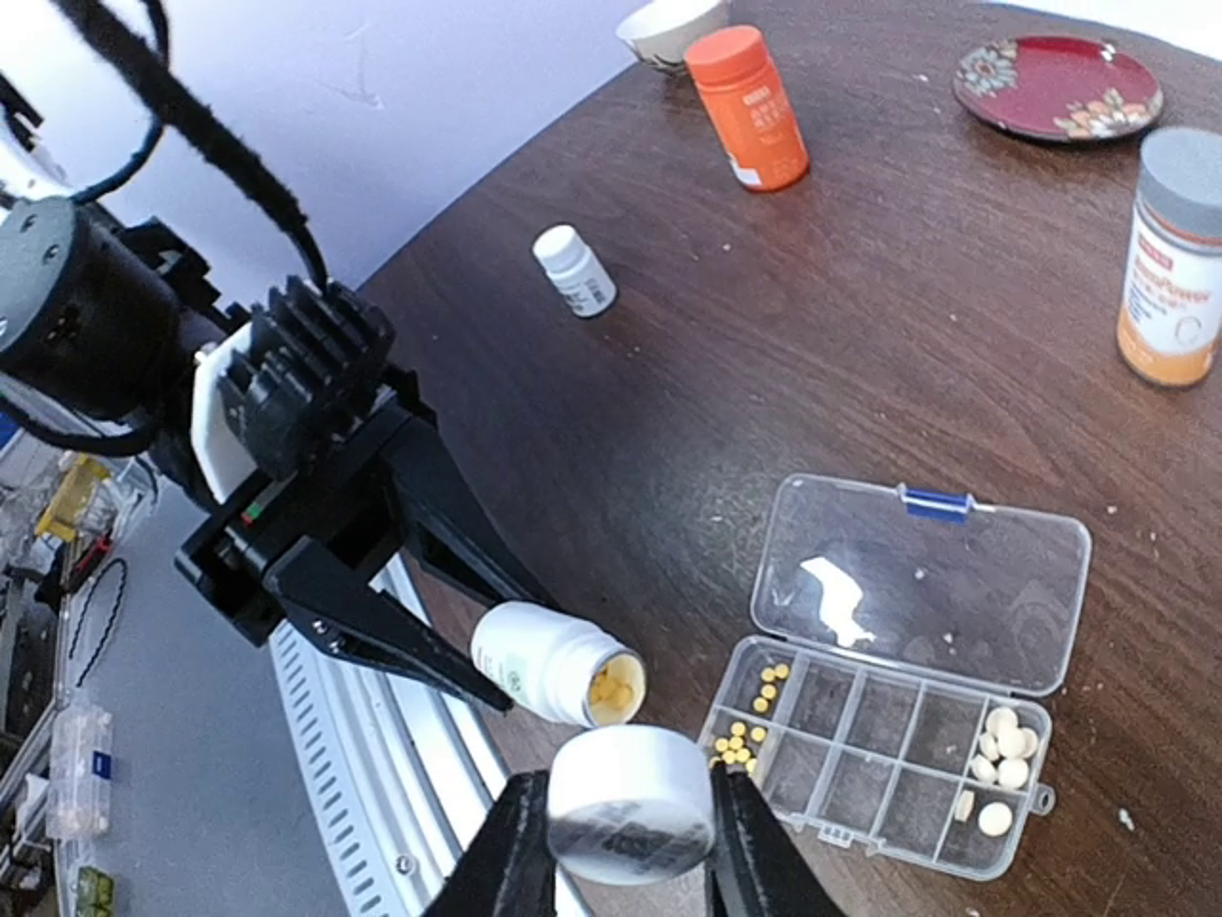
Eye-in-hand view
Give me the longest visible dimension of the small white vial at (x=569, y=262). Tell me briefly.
6.5 cm, roughly.
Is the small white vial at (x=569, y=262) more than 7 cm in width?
Nope.
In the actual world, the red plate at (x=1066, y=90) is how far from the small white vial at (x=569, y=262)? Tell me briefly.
Looks like 38.0 cm.
